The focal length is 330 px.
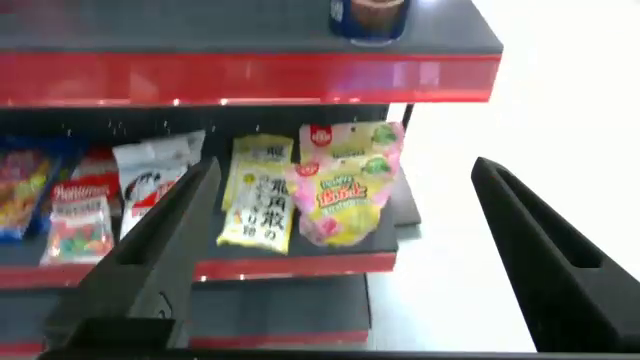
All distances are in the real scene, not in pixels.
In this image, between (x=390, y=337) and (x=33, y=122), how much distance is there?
3.767 ft

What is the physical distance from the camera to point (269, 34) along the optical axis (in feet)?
0.87

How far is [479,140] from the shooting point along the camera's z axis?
1609mm

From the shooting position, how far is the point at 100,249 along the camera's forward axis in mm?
593

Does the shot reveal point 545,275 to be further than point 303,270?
No

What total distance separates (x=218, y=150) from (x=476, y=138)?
133.0 centimetres

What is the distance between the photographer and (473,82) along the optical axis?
0.28 m

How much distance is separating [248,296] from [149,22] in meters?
0.89

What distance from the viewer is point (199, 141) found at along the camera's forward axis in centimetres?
73.1

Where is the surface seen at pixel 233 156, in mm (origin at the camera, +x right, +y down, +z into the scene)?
(-180, -48, 716)

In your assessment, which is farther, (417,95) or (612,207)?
(612,207)

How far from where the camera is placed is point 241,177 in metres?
0.69

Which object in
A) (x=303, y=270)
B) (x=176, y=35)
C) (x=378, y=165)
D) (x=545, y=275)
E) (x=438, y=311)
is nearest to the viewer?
(x=545, y=275)

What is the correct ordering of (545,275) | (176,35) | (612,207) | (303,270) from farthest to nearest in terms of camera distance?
(612,207) > (303,270) > (176,35) > (545,275)

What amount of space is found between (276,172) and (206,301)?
21.90 inches

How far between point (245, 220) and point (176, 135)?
0.29m

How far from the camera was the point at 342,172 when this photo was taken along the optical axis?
0.51 m

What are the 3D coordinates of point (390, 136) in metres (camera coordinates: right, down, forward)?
(0.120, -0.069, 0.538)

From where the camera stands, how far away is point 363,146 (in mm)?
531

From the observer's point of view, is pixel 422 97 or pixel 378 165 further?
pixel 378 165

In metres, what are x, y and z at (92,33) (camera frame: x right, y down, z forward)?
(-0.179, -0.117, 0.264)

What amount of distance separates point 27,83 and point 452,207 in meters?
1.41

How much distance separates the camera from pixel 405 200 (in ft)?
4.52
